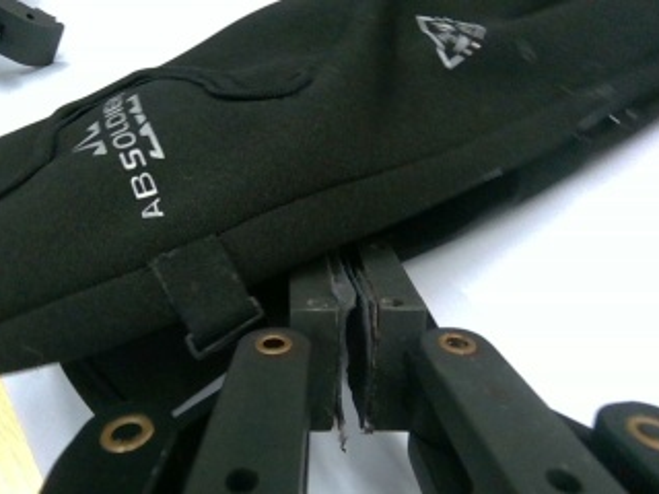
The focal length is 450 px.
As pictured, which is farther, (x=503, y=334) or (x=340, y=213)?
(x=503, y=334)

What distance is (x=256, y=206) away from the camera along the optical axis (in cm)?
8.1

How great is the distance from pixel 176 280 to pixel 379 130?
1.93 inches

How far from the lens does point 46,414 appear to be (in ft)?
0.342

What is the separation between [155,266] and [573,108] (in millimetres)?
95

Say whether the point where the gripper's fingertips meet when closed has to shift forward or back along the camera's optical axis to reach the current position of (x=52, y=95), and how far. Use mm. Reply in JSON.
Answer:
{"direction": "forward", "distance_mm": 57}

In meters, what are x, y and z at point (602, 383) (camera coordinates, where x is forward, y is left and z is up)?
(0.100, -0.059, -0.030)

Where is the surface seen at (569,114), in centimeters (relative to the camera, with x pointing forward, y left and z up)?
(10.3, -5.3, 2.9)

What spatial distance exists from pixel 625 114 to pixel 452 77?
4.7cm

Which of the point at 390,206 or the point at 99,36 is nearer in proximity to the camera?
the point at 390,206

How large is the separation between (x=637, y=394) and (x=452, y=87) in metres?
0.076

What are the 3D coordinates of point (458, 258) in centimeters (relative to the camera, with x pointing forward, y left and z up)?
(11.2, -3.1, -0.3)

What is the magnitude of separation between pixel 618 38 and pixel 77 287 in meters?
0.130

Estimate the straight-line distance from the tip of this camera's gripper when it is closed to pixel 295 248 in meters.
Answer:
0.032

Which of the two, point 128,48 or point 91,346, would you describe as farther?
point 128,48

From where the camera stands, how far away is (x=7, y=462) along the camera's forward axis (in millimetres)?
105

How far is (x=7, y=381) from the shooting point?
0.371ft

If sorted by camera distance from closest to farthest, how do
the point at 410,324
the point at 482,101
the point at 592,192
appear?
the point at 410,324
the point at 482,101
the point at 592,192

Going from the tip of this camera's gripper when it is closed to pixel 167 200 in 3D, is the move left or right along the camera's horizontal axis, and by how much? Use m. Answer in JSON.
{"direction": "left", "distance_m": 0.030}

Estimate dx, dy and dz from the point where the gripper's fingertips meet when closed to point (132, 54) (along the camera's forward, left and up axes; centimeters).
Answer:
(6.6, 8.2, 8.8)

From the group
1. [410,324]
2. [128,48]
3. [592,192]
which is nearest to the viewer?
[410,324]

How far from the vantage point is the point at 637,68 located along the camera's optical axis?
110 mm

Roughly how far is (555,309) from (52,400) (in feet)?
0.405

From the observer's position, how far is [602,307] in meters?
0.109

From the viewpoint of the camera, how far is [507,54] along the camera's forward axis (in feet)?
0.337

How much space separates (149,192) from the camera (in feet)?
0.262

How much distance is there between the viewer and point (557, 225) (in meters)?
0.121
